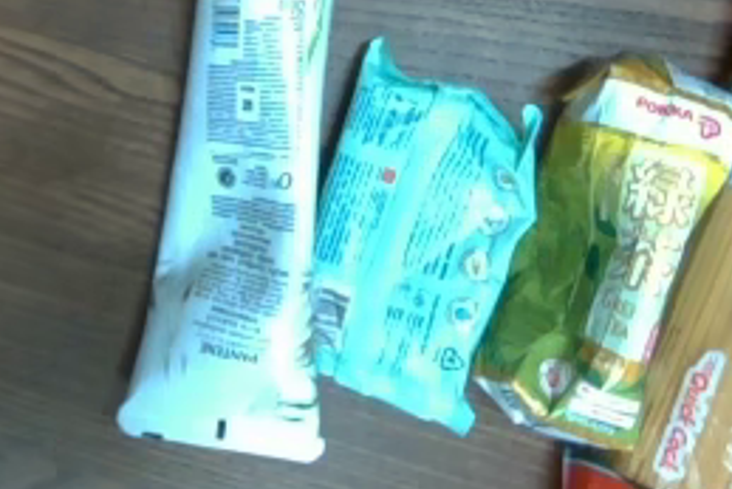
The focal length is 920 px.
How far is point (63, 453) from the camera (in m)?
0.366
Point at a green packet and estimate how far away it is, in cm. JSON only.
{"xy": [428, 207], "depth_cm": 34.0}
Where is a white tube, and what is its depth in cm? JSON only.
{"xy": [221, 383], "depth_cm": 33.1}
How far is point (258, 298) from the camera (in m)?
0.324
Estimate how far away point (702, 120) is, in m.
0.314
